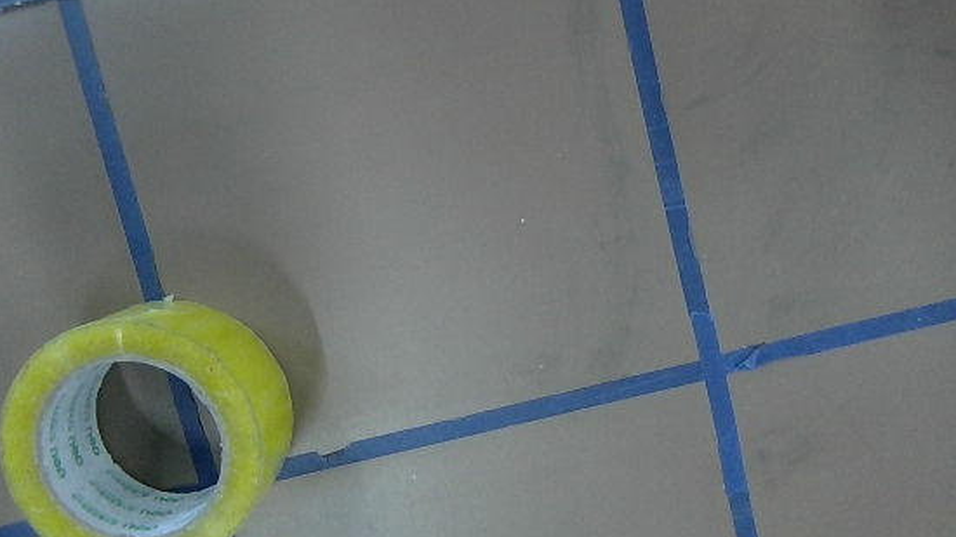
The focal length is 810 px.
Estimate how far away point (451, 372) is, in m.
0.381
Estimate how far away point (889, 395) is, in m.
0.379
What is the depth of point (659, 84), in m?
0.361
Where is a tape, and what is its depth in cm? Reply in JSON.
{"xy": [106, 518], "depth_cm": 35.7}
